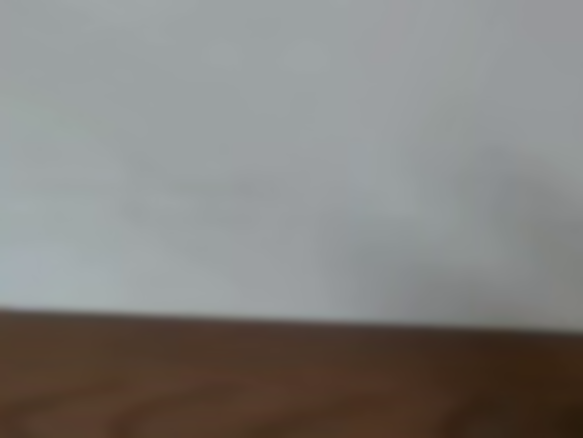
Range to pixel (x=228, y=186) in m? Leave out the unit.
0.589
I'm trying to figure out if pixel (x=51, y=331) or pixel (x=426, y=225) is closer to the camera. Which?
pixel (x=426, y=225)
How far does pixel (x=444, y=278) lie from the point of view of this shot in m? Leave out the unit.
0.628
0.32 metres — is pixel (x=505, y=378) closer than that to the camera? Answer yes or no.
no
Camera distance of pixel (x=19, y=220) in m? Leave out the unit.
0.641
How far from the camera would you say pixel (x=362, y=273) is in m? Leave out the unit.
0.634
